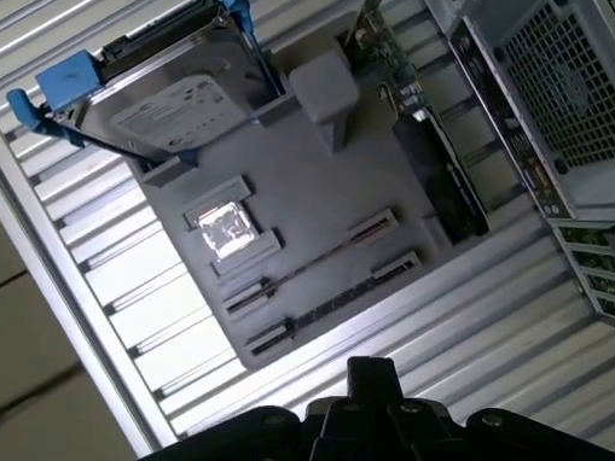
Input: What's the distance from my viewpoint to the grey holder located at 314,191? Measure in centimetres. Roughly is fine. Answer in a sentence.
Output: The grey holder located at 314,191 has a depth from the camera of 37 cm.
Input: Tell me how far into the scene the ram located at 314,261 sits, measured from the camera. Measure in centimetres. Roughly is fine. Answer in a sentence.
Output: The z-distance from the camera to the ram located at 314,261 is 37 cm.
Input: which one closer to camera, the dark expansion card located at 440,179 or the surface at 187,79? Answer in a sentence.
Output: From the camera's viewpoint, the closer of the dark expansion card located at 440,179 and the surface at 187,79 is the surface at 187,79.
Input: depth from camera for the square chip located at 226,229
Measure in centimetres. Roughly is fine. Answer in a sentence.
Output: The square chip located at 226,229 is at a depth of 36 cm.
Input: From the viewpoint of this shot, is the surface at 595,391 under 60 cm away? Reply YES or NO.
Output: YES
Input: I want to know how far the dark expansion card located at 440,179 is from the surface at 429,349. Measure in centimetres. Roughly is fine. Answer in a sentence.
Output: The vector from the dark expansion card located at 440,179 to the surface at 429,349 has a length of 15 cm.
